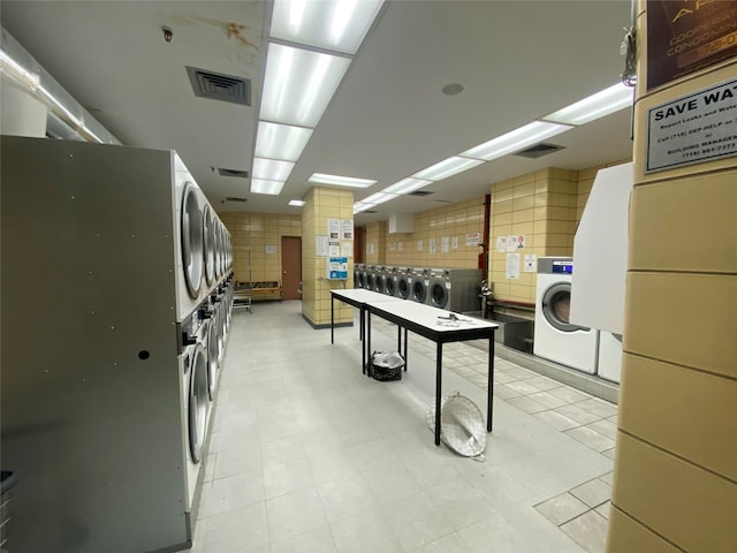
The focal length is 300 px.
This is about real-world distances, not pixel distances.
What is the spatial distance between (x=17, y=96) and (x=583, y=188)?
6.10 meters

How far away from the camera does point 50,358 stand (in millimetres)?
1242

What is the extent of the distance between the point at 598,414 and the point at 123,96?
16.3 ft

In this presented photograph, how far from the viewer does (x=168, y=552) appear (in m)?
1.44

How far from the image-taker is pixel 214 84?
7.77 feet

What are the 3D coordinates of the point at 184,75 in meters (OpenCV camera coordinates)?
(-1.36, -1.49, 2.24)

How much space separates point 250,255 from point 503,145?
766 centimetres

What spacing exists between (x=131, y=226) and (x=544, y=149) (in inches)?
174

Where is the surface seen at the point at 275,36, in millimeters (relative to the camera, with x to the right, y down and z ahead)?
(-570, -1477, 1855)

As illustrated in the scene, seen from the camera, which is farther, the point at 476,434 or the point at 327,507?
the point at 476,434

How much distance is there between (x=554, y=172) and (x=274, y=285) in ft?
25.4

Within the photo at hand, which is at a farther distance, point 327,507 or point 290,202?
point 290,202

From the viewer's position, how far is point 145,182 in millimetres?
1323

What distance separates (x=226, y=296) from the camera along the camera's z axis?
16.2 ft

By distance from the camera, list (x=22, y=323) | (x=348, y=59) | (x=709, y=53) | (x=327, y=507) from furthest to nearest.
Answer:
(x=348, y=59) → (x=327, y=507) → (x=22, y=323) → (x=709, y=53)

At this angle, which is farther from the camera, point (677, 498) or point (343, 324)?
point (343, 324)

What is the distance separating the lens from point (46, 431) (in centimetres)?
124

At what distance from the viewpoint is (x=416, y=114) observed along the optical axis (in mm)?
2811

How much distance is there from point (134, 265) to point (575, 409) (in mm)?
3569

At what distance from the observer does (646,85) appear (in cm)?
72

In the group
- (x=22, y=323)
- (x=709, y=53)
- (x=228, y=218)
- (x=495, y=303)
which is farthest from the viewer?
(x=228, y=218)

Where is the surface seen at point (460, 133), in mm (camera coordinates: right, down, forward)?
(975, -1527, 3213)

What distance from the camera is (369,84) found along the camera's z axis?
91.0 inches
